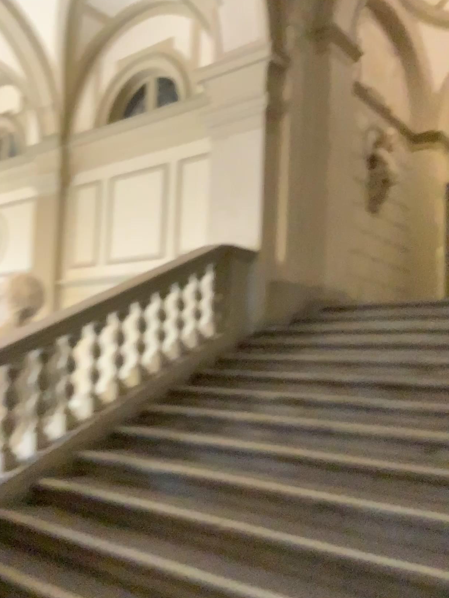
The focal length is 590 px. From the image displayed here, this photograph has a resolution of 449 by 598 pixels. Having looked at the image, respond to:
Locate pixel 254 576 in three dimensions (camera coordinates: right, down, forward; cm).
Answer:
(13, 121, 254)

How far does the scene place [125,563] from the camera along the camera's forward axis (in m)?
2.85

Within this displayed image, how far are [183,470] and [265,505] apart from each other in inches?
25.3

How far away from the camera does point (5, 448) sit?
386cm

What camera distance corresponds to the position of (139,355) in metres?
4.93

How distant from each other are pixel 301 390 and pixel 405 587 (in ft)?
6.84

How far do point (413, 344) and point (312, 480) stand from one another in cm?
199

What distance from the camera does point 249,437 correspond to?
3.86m

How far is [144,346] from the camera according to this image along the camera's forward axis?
498 cm

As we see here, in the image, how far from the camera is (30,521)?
10.8 ft

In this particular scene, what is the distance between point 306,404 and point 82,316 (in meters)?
1.79

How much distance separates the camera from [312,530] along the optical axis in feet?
9.27

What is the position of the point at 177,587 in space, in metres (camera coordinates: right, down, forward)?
(-0.21, 1.30, 2.62)

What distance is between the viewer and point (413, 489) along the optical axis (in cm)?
293

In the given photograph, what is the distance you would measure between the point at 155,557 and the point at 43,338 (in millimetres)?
1935

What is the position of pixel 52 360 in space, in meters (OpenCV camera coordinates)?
(-1.23, 0.44, 4.23)

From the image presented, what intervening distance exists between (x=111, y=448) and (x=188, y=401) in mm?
819

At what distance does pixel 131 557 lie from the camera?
285cm
